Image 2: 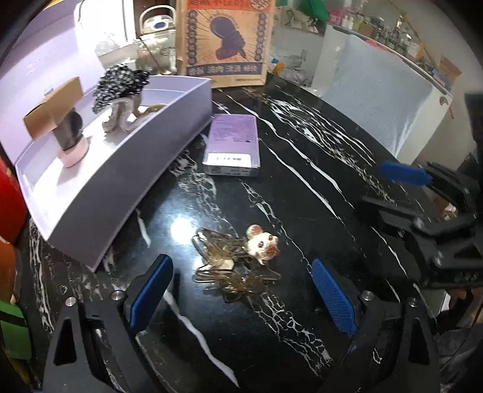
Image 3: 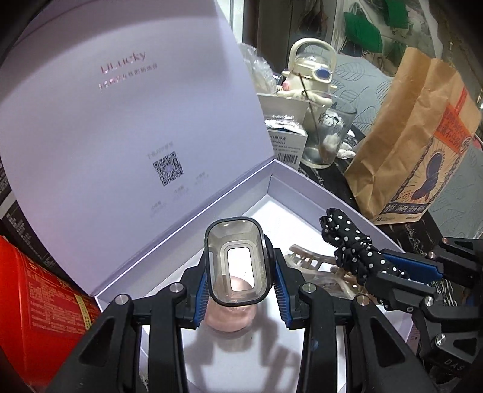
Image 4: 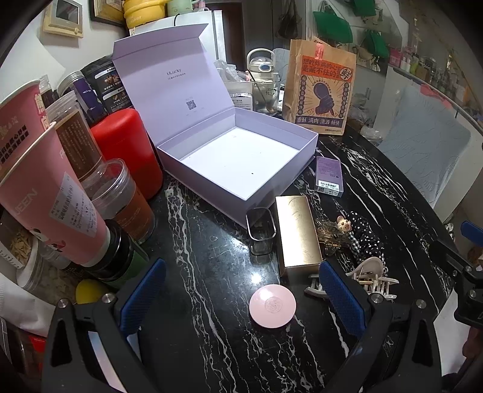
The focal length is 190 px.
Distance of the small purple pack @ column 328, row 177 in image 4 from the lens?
29.8 cm
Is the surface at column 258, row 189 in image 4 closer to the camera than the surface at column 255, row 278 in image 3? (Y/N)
N
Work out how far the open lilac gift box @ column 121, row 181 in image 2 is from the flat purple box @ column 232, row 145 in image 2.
10.7 cm
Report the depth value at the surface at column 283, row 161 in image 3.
24.8 cm
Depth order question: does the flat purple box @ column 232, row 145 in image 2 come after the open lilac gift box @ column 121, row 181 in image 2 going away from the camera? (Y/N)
Y
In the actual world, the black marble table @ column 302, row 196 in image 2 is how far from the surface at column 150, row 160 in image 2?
14.2 cm
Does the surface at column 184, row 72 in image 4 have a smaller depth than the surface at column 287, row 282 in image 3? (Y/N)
N
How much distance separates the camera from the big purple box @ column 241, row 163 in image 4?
34.9 cm
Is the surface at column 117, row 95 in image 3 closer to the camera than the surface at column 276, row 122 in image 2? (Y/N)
Y
